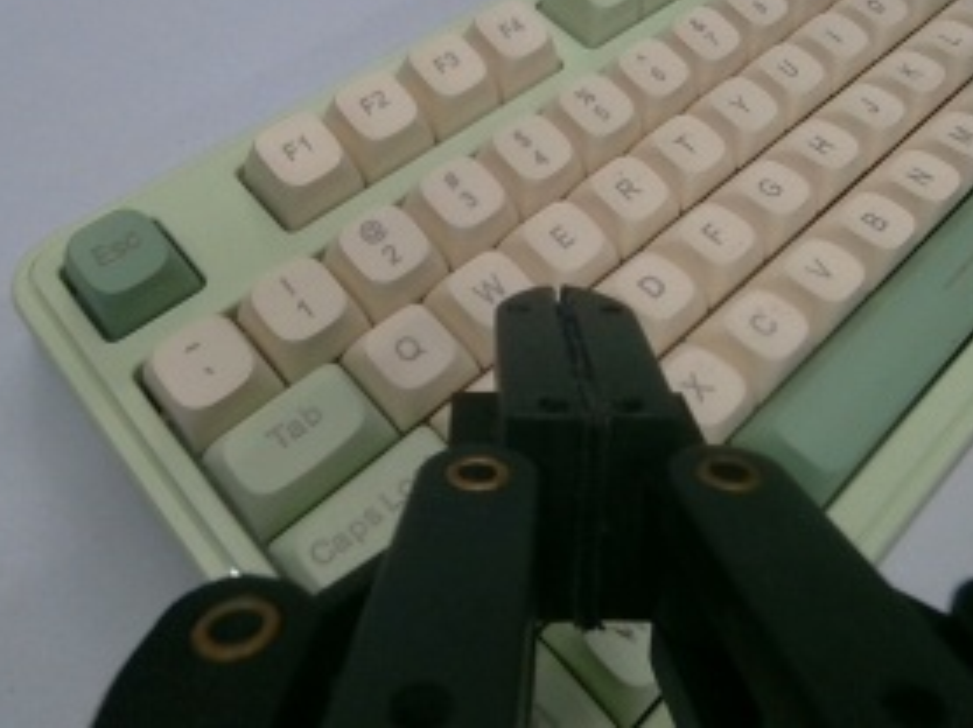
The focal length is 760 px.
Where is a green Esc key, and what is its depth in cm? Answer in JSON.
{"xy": [127, 271], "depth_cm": 13.1}
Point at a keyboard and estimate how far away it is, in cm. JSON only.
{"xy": [824, 124], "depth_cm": 16.8}
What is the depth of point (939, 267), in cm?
14.8
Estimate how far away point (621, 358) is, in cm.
7.9
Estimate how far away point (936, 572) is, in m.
0.144
